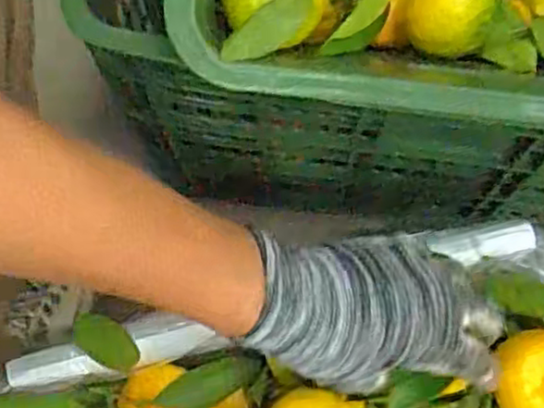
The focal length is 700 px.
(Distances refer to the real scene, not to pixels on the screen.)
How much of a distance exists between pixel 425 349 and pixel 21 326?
0.356 m

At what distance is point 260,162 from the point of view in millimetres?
607

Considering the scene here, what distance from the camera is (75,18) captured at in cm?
44.2

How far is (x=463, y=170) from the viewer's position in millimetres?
556

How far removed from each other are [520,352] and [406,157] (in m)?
0.170

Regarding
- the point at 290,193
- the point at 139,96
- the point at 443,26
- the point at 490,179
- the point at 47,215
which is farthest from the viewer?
the point at 290,193

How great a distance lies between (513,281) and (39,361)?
1.115 feet

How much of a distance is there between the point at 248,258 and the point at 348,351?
7.0cm

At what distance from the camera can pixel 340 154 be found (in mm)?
561

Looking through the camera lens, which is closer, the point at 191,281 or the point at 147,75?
the point at 191,281

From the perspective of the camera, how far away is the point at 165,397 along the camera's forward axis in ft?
1.660

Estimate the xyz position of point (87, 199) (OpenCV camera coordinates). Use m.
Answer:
(-0.078, -0.002, 0.298)

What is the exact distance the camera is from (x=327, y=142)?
54.4 cm

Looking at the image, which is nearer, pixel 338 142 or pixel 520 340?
pixel 520 340

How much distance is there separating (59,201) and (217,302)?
8.3 centimetres

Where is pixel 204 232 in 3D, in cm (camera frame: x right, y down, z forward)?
(-3.1, 1.3, 32.4)

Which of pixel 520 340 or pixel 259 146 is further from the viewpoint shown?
pixel 259 146

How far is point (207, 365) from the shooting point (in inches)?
20.53

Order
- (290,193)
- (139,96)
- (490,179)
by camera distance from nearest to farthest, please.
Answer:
(139,96) → (490,179) → (290,193)

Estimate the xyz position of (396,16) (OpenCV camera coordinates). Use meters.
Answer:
(0.085, -0.129, 0.486)

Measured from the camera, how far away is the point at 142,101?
20.14 inches

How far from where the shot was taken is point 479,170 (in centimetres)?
55.1

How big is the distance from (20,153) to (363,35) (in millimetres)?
247
